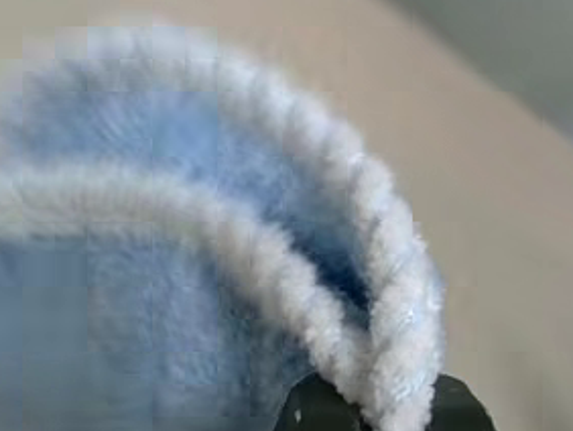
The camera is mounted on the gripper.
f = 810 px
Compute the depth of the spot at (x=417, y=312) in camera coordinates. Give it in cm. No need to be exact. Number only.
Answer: 8
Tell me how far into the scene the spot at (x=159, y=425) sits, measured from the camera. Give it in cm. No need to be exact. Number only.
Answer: 11
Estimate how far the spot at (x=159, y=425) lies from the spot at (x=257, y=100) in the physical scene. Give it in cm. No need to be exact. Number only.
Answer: 5
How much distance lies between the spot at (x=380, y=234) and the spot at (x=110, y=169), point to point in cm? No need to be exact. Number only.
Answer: 3
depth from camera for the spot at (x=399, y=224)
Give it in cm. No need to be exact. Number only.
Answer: 8
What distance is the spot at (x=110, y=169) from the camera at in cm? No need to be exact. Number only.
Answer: 9
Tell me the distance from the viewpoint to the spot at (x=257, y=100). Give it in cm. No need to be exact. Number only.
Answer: 9
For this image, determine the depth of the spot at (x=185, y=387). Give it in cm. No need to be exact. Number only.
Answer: 10
